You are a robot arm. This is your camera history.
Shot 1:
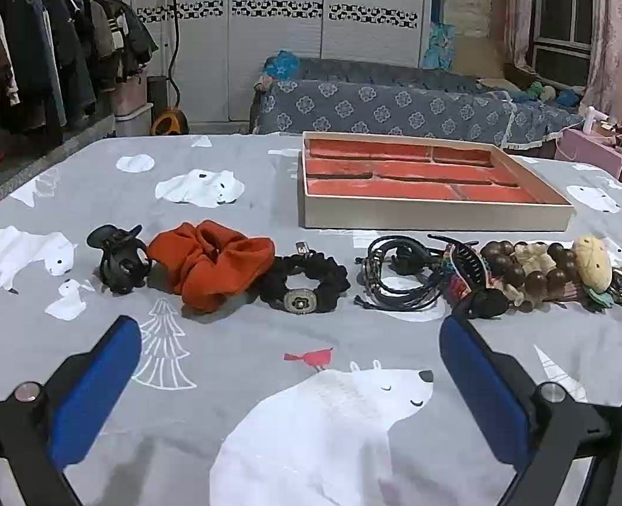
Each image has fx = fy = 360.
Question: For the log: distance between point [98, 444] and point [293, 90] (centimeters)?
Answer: 155.6

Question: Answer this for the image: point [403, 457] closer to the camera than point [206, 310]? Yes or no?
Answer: yes

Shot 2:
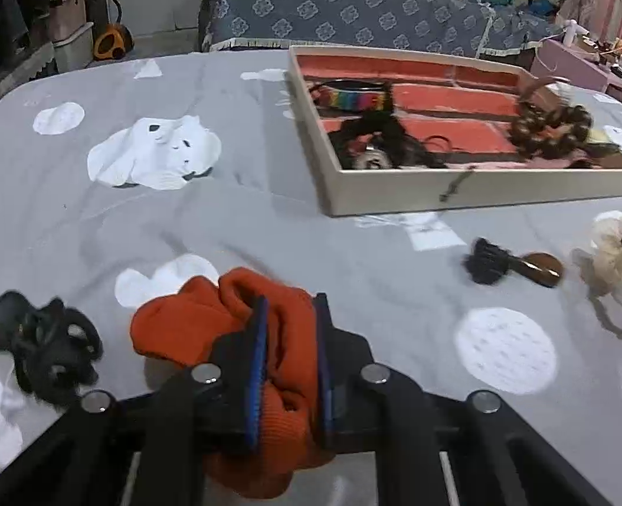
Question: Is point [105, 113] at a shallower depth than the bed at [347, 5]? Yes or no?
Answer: yes

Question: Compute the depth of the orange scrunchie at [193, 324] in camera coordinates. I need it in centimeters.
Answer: 10.7

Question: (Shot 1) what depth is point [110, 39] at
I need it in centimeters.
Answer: 163.2

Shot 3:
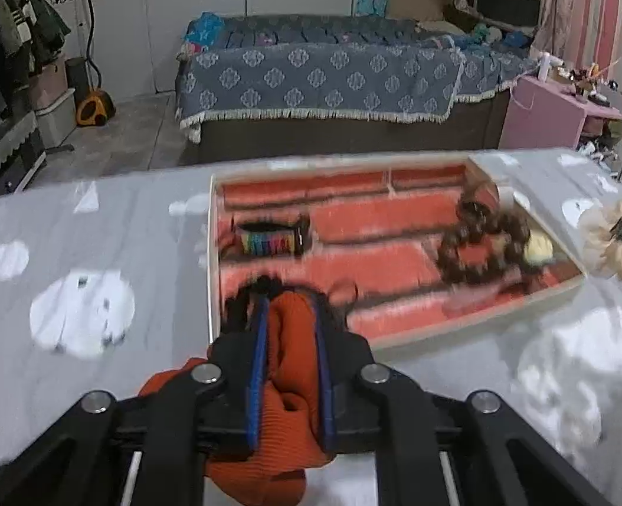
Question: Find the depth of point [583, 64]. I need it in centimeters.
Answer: 166.6

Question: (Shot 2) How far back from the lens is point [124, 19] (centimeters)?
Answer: 247.3

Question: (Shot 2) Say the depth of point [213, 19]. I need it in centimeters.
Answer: 116.6

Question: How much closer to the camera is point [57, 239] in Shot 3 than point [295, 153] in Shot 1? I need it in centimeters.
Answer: 21.2

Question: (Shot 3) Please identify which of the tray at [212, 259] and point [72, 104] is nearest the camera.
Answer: tray at [212, 259]

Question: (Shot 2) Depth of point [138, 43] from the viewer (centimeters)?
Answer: 252.7

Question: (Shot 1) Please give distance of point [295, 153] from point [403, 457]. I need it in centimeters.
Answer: 46.6

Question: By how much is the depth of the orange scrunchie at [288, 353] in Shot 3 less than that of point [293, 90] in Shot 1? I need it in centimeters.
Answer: 138.3

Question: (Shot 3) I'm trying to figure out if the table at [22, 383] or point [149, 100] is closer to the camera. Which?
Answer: table at [22, 383]

